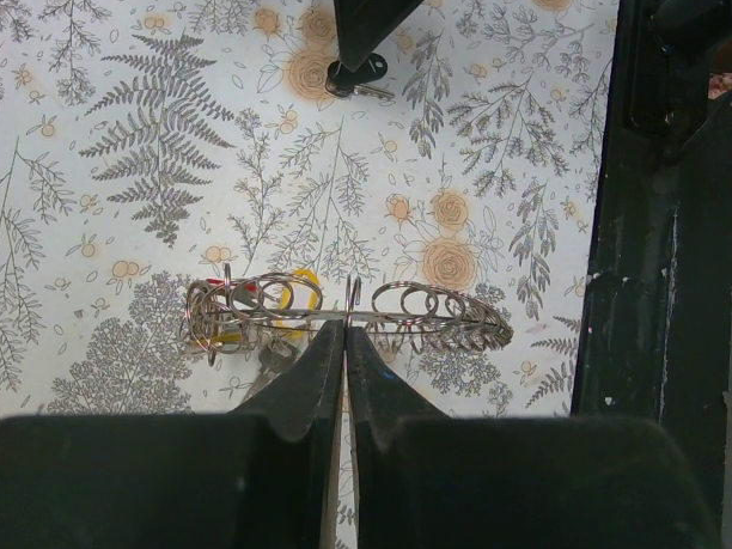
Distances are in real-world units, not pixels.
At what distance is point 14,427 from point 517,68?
41.7 cm

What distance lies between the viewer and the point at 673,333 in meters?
0.36

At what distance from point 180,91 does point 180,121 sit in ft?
0.07

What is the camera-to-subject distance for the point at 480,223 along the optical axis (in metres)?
0.35

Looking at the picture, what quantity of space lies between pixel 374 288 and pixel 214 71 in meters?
0.20

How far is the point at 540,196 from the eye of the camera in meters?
0.36

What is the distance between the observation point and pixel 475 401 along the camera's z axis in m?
0.33

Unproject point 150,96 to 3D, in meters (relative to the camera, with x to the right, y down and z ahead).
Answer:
(-0.152, -0.125, 0.323)

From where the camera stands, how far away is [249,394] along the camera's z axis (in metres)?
0.30

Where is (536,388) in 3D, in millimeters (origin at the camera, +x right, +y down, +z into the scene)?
(121, 81, 336)

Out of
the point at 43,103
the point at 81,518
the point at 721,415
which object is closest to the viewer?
the point at 81,518

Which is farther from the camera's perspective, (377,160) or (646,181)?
(646,181)

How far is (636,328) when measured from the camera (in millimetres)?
360

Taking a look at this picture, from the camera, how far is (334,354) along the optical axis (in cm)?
11.3

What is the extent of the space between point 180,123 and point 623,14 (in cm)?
38.2

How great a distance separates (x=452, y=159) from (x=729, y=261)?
241mm

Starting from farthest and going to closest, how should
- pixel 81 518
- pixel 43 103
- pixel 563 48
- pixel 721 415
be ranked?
pixel 563 48 > pixel 721 415 > pixel 43 103 > pixel 81 518

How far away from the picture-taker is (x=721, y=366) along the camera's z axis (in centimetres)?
36.6

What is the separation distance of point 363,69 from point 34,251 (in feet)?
0.85

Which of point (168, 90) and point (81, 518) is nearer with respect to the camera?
point (81, 518)

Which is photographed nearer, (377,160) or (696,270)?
(377,160)

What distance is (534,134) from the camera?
0.37m

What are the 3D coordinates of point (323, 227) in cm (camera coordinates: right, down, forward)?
(-3.0, -3.3, 32.8)
